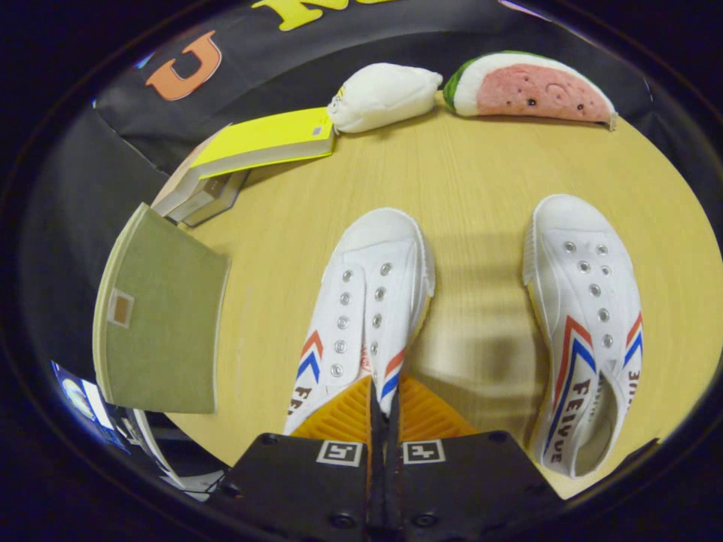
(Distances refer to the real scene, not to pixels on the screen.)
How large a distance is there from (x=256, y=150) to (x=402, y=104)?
9.15 inches

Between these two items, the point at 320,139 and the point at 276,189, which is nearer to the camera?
the point at 320,139

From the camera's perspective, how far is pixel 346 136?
0.366m

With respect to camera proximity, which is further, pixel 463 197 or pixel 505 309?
pixel 463 197

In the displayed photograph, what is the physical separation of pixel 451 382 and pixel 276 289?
0.209 meters

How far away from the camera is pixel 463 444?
0.178ft

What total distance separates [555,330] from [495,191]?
0.159 meters

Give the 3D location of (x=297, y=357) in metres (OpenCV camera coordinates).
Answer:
(-0.062, 0.092, 0.207)

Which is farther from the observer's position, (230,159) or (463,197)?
(230,159)

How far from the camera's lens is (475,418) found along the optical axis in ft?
0.391

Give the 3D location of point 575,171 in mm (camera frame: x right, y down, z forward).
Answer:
(226, -129, 160)

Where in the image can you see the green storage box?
(160,324)

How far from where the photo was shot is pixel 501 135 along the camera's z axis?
8.96 inches

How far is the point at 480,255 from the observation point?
175 millimetres

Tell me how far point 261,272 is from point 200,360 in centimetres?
16.0

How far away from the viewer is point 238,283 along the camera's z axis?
304mm

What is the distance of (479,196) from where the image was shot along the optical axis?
0.202 metres

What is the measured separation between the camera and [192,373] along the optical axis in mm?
218

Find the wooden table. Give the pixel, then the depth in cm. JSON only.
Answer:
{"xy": [477, 172], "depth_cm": 21.5}
